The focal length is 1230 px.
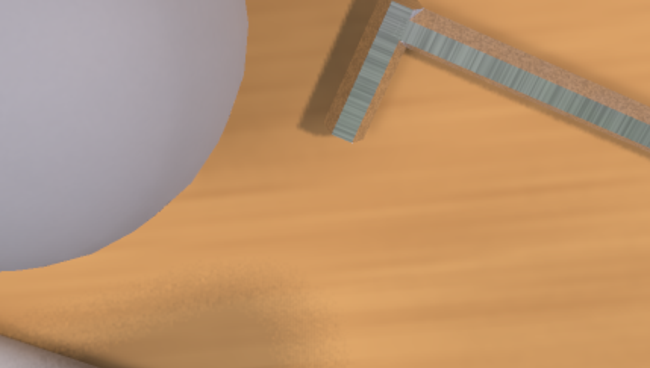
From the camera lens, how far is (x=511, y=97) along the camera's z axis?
0.616 feet

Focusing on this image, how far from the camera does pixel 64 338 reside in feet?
0.71

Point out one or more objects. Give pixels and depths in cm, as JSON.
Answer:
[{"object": "hex key", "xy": [515, 76], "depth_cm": 18.0}]

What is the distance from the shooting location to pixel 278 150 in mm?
196

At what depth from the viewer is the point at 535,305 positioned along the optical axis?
20.4 cm

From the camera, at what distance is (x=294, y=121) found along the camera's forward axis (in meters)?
0.19

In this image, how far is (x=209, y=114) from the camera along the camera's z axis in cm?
14.8

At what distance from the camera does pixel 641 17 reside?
180 mm
